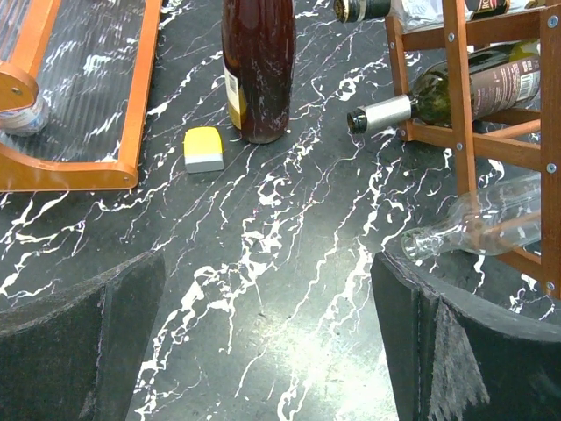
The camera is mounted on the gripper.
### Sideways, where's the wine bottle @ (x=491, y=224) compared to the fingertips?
19.4 centimeters right

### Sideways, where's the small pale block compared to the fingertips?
9.0 centimeters left

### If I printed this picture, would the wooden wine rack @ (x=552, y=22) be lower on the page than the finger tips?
no

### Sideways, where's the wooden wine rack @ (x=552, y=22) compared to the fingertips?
19.1 centimeters right

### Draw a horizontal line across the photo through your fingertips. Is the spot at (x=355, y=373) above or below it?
below

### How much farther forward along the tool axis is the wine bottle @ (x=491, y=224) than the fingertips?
13.0 centimeters

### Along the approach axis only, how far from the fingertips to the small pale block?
26.5 centimeters

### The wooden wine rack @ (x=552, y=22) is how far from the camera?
25.8 centimeters

